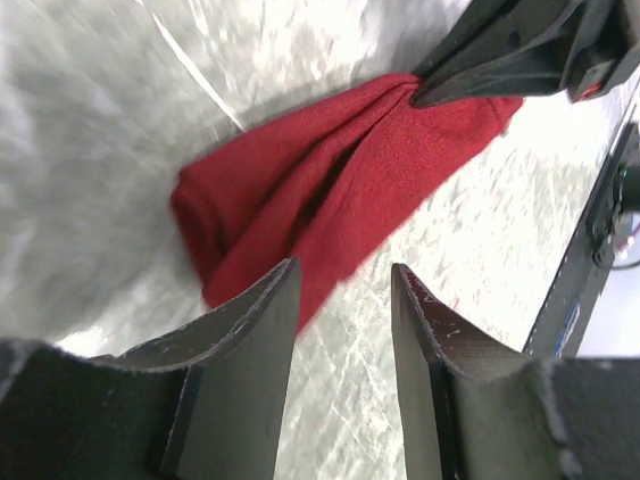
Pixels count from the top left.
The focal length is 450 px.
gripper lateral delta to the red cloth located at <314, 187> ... Left by 1.8 cm
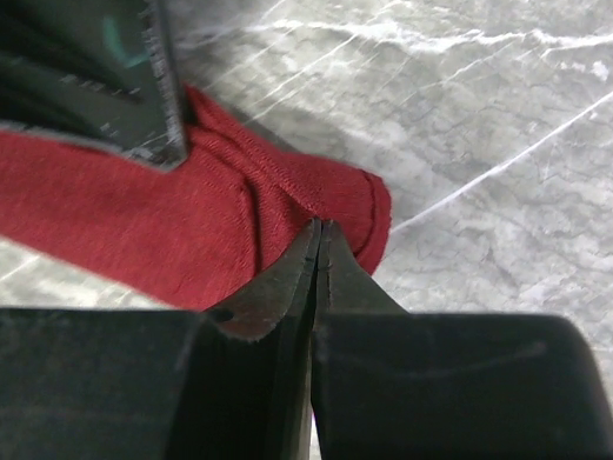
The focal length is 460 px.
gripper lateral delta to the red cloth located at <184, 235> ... Left by 5.7 cm
